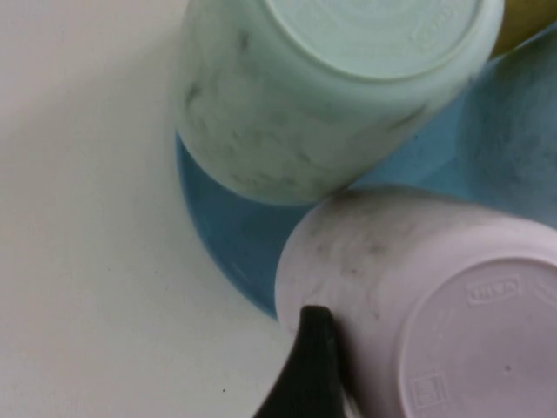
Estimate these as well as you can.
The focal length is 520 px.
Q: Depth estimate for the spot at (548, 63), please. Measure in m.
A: 0.166
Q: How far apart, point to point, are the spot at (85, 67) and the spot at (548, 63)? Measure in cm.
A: 20.4
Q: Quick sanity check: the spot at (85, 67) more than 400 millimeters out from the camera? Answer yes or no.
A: no
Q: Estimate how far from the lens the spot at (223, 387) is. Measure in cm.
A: 26.1
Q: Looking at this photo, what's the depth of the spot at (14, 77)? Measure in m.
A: 0.259
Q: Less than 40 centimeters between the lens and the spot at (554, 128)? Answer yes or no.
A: yes
